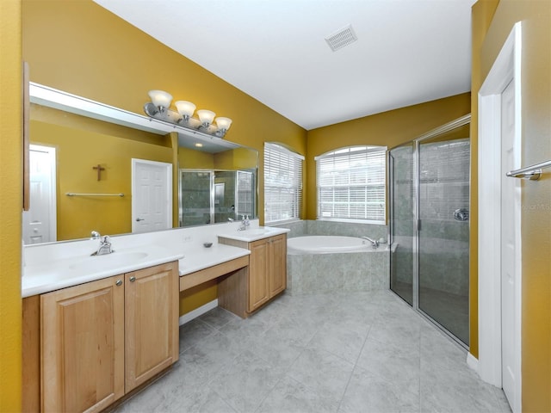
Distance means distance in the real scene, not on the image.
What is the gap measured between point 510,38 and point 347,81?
5.85 feet

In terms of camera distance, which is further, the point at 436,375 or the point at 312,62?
the point at 312,62

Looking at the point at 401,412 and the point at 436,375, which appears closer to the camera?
the point at 401,412

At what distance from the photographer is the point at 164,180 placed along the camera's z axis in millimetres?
1966

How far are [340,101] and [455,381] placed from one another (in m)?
3.24

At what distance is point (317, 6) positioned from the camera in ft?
5.30

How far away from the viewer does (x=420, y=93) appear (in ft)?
9.59

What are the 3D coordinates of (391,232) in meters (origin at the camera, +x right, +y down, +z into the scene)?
(1.69, 0.38, 3.12)

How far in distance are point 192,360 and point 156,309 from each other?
0.61 metres

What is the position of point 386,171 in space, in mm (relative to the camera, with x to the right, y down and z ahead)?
(1816, -568, 3479)

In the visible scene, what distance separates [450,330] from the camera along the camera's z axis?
1981 millimetres

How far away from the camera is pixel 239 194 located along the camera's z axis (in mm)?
2787

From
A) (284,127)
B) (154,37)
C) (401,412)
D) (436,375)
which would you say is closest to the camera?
(401,412)

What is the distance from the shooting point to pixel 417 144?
8.16 feet

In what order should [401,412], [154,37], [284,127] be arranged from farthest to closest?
[284,127] > [154,37] > [401,412]

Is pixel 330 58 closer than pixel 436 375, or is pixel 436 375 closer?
pixel 436 375

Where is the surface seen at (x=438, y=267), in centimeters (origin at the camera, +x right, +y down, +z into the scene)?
(193, 72, 253)

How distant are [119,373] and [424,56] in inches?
142

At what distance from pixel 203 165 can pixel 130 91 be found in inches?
33.7

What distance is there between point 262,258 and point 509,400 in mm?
1992

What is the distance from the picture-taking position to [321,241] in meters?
3.81

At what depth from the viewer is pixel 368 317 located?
2262mm

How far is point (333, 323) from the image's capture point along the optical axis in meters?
2.15
